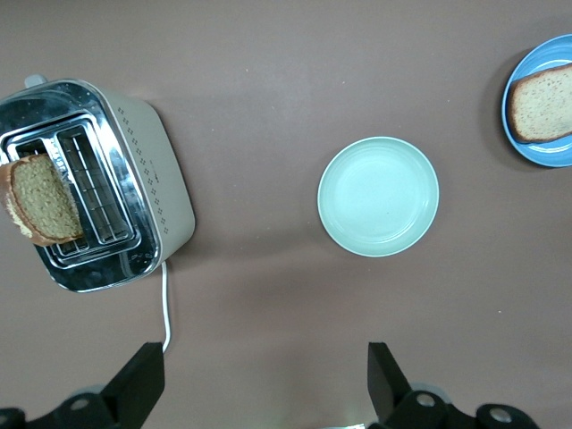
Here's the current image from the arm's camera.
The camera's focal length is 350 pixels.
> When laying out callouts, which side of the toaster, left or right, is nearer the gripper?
right
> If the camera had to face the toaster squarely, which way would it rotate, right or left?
left
